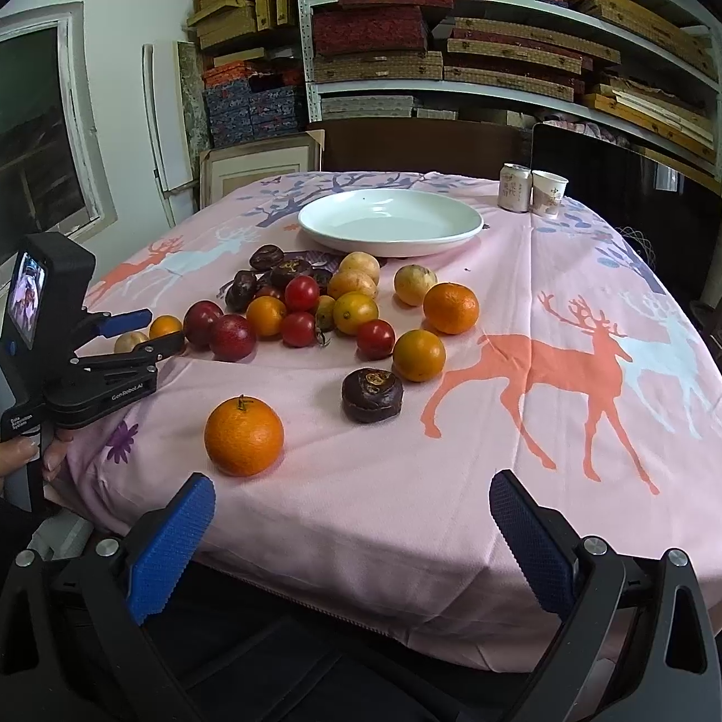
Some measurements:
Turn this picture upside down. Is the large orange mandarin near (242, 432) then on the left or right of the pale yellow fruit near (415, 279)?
right
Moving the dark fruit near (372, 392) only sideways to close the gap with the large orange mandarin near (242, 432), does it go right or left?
left
